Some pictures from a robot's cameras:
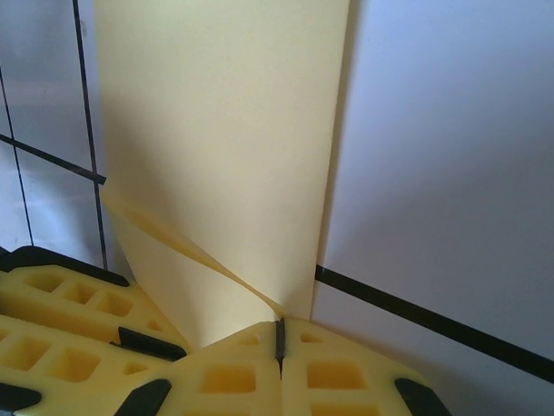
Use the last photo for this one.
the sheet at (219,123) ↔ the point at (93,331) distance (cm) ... 7.2
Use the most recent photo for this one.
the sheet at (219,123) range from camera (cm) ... 9.4
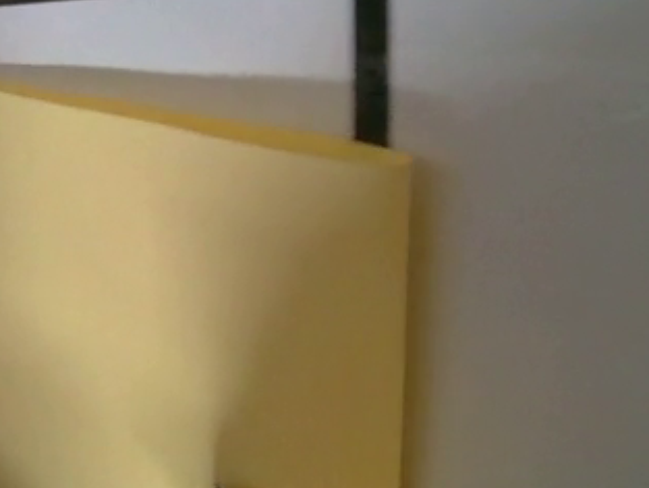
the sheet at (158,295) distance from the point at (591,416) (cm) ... 4.8
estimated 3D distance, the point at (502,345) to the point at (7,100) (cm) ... 7.1
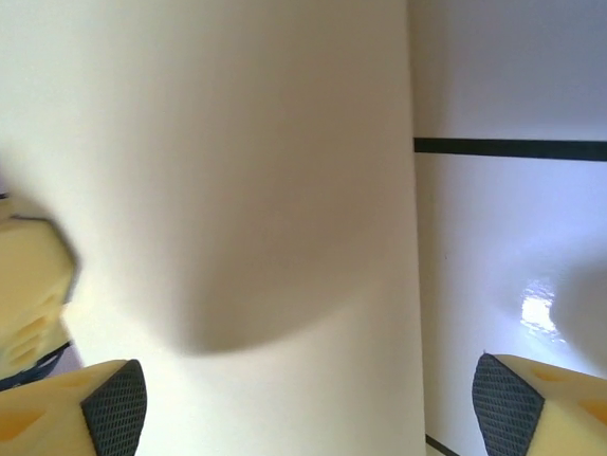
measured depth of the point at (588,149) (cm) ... 8.1
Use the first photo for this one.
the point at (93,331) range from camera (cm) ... 10.5
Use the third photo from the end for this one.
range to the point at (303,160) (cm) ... 8.0
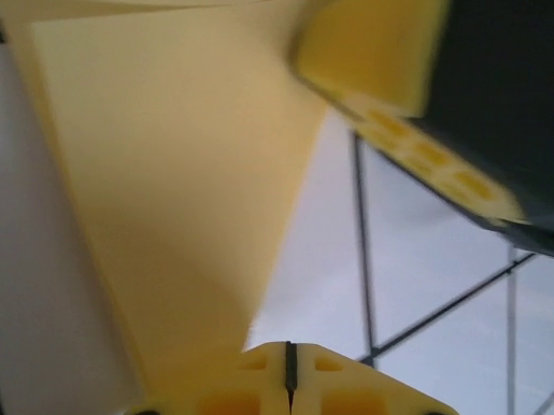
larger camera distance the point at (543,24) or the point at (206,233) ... point at (206,233)
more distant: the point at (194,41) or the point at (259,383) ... point at (194,41)
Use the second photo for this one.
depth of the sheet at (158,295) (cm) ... 9.3
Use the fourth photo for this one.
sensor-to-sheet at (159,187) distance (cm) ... 9.1
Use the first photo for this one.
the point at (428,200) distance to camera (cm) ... 6.5
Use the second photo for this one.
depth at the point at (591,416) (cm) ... 6.7
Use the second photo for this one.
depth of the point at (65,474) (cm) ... 11.8
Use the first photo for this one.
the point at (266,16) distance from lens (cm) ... 7.8
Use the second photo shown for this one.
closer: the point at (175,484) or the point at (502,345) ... point at (502,345)
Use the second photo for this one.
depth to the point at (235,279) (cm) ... 8.4
